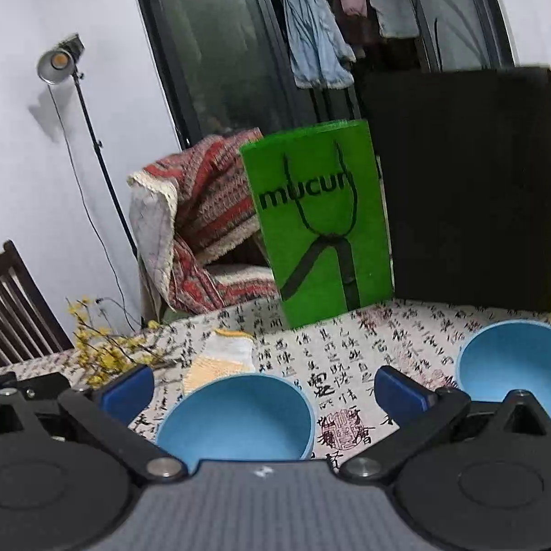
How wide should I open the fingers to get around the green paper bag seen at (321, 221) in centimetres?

17.2

